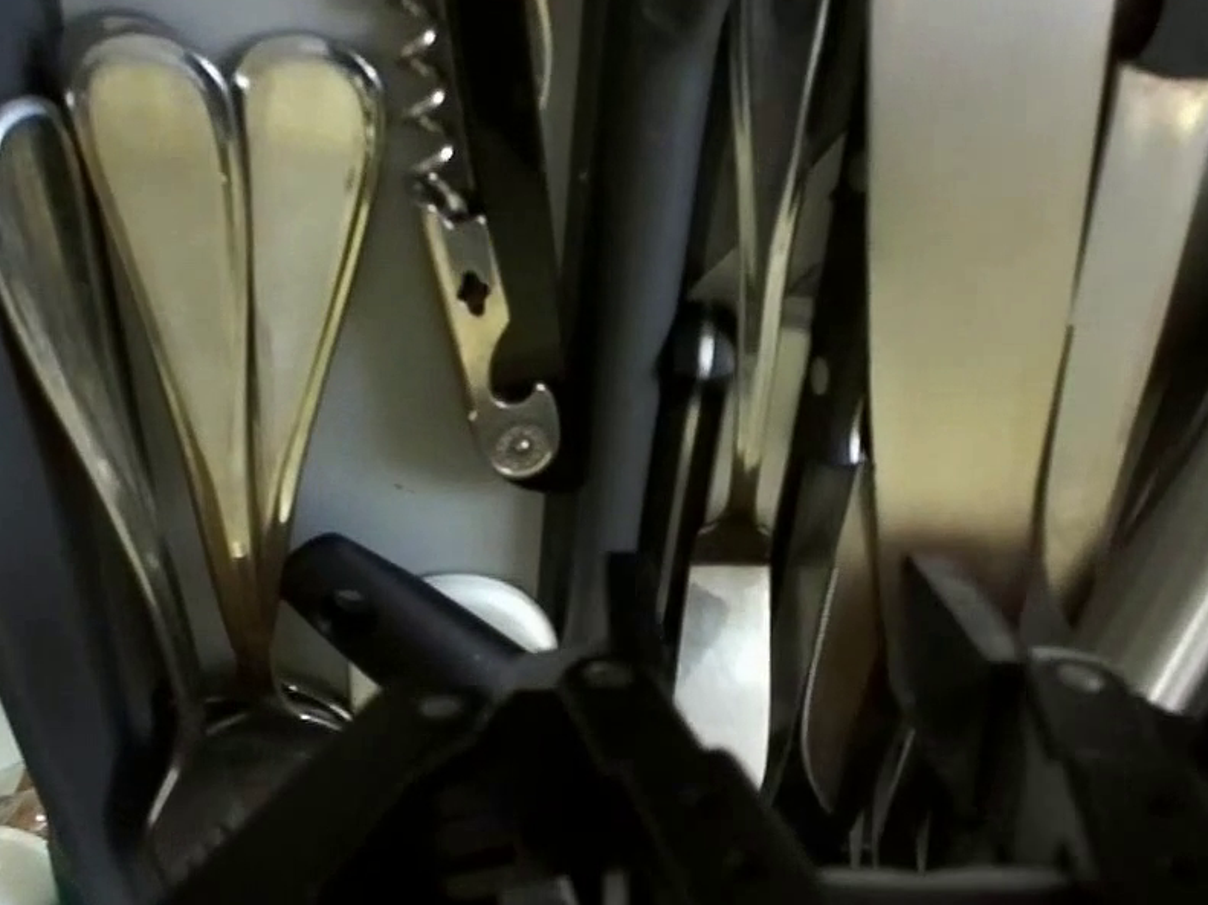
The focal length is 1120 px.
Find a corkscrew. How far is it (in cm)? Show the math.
Location: (463, 54)
Endpoints: (421, 220), (550, 214)
Size in pixels = √((550 - 421)² + (220 - 214)²) = 129 px
Physical size ≈ 2.2 cm
Distance = focal length · physical size / size in pixels = 1120 · 2.2 / 129 = 19.1 cm
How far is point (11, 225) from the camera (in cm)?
17.9
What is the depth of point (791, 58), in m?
0.180
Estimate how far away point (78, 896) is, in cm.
26.8
